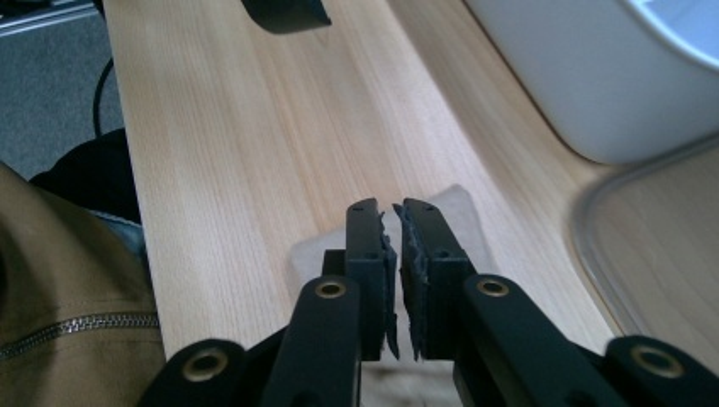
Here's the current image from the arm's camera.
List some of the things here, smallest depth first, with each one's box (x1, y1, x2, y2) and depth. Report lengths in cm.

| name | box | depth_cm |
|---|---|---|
| black plastic part | [461, 275, 626, 407] | 5.3 |
| black plastic part | [602, 336, 719, 407] | 5.3 |
| black plastic part | [261, 276, 361, 407] | 5.3 |
| black plastic part | [395, 198, 475, 360] | 7.5 |
| white plastic bin | [466, 0, 719, 163] | 15.0 |
| gray cloth | [288, 185, 497, 407] | 16.1 |
| brown bag | [0, 163, 164, 405] | 18.3 |
| clear plastic lid | [573, 139, 719, 373] | 18.3 |

